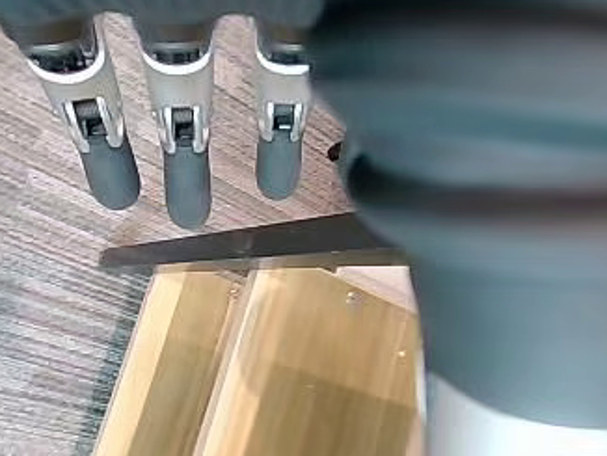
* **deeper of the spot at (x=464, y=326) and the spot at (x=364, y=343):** spot at (x=364, y=343)
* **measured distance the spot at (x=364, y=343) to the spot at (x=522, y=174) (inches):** 14.1
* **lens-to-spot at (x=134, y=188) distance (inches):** 7.1
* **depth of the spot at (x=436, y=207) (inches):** 2.4
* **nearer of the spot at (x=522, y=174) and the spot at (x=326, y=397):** spot at (x=522, y=174)
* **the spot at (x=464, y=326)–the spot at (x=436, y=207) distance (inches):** 0.6
